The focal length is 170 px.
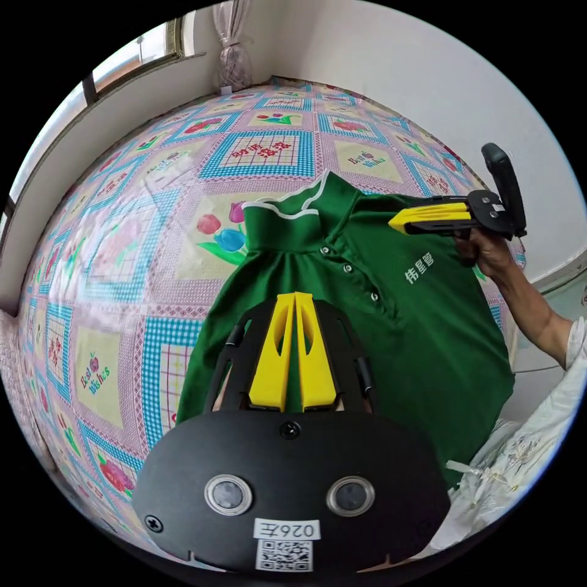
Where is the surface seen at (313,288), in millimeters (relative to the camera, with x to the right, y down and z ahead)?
(22, -13, 230)

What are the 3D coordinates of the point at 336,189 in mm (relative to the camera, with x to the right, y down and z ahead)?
(68, -189, 262)

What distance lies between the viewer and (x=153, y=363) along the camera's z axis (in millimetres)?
187

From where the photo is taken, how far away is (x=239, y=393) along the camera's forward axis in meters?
0.061

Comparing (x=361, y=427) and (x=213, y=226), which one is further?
(x=213, y=226)

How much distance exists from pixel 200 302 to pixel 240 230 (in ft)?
0.415

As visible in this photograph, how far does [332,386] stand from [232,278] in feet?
0.622

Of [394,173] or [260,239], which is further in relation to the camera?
[394,173]

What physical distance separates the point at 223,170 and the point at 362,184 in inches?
12.04

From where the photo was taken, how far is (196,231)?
245 millimetres

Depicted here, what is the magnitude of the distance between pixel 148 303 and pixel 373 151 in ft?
2.181

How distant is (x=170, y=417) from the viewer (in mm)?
170

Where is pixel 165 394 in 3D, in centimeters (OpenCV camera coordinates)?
(-18.8, 13.7, 17.9)

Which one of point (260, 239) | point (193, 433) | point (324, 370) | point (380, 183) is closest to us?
point (193, 433)

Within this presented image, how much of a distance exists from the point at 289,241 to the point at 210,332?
16.6 cm

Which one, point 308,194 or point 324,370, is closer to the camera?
point 324,370

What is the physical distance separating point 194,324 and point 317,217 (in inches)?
9.34

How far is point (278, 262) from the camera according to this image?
23.6cm

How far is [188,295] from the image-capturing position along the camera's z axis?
0.219 meters

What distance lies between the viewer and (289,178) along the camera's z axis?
0.295 metres

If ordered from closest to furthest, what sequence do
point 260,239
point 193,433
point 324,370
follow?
point 193,433, point 324,370, point 260,239

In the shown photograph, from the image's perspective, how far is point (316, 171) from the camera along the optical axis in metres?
0.311

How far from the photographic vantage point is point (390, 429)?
0.044 metres
